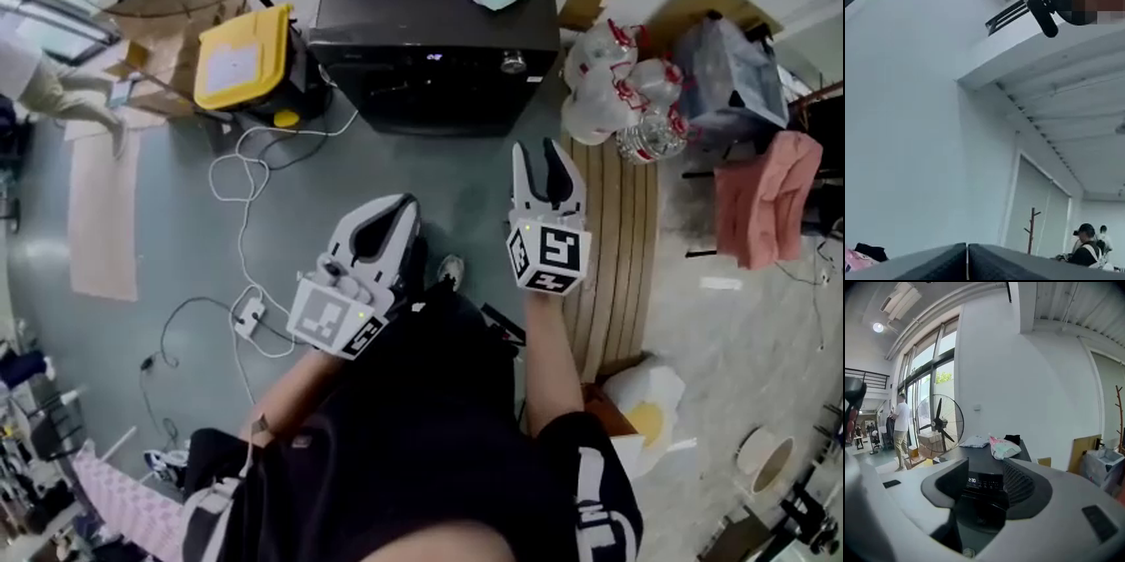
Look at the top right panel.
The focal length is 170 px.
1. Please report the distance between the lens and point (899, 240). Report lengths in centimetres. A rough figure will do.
110 cm
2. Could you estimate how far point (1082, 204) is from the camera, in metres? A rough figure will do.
5.34 m
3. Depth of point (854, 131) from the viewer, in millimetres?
1013 mm
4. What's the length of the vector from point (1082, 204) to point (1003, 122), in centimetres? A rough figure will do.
503 cm
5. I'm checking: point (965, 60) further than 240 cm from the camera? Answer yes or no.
No
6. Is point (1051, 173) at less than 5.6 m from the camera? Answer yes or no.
Yes
